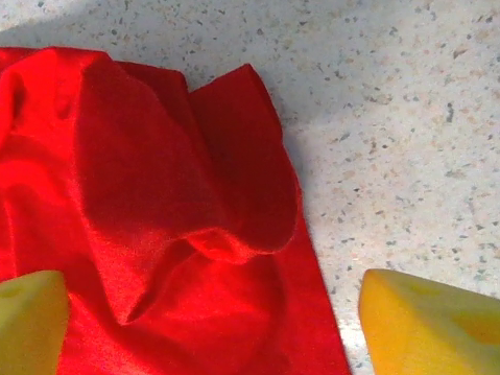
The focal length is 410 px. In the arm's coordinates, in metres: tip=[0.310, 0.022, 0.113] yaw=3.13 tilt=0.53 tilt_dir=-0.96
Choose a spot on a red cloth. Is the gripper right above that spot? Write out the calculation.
Red cloth: pixel (21, 201)
Spot straight below the gripper: (264, 228)
Error right in the picture: about -0.149 m
Error up in the picture: about -0.005 m (as if seen from straight overhead; perspective puts the point's pixel above the landing spot)
Picture right, in the arm's axes = (cos(yaw), sin(yaw)) = (cos(3.13), sin(3.13)) = (-1.000, 0.012)
Picture up, in the arm's axes = (-sin(yaw), cos(yaw)) = (-0.012, -1.000)
Move = error right * picture right + error up * picture up = -0.149 * (-1.000, 0.012) + (-0.005) * (-0.012, -1.000) = (0.149, 0.003) m
Target = tip + move = (0.310, 0.022) + (0.149, 0.003) = (0.459, 0.025) m
Length of the move = sqrt(0.149^2 + 0.003^2) = 0.149 m
Lined up (within 0.02 m)? 0.149 >= 0.02, so no
